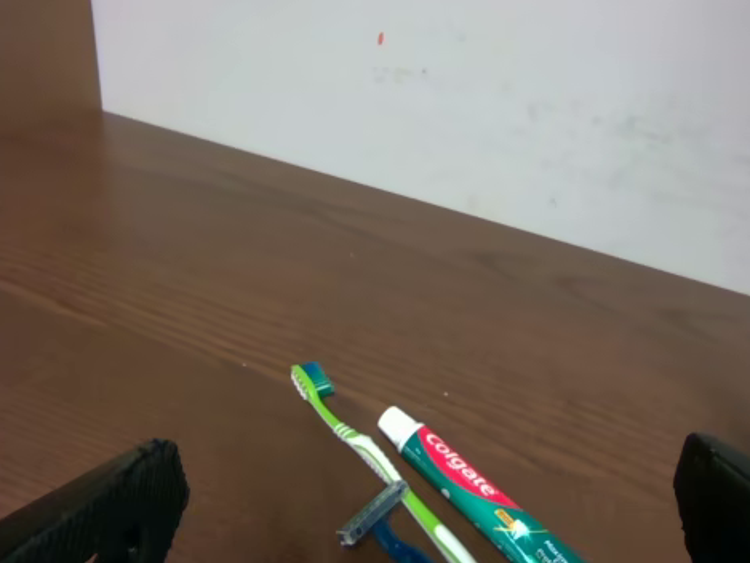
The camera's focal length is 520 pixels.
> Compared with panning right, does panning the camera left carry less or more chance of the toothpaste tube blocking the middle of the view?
less
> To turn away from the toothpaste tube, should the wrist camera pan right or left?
left
